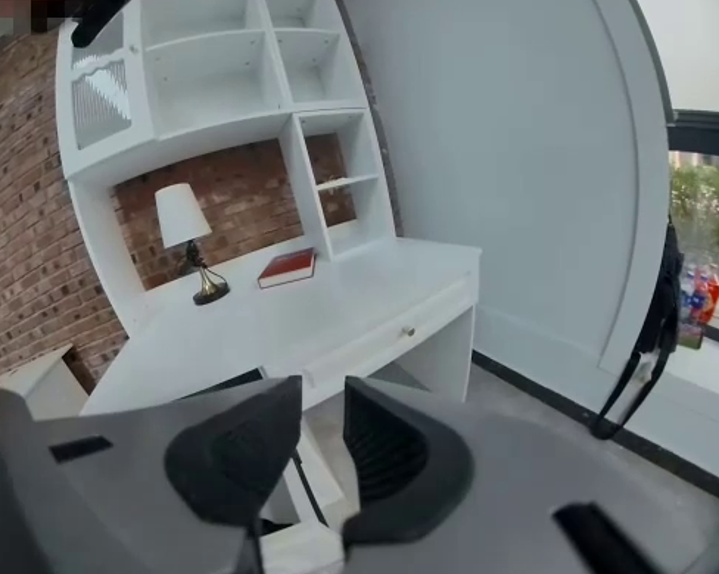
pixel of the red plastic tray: can't see any red plastic tray
the spot at column 402, row 80 observed depth (millimeters): 762
d(the spot at column 398, row 150, the white desk at column 335, row 312) (millimeters): 941
the spot at column 470, row 105 to the spot at column 438, row 199 straight line (millimeters): 414
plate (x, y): no plate in view
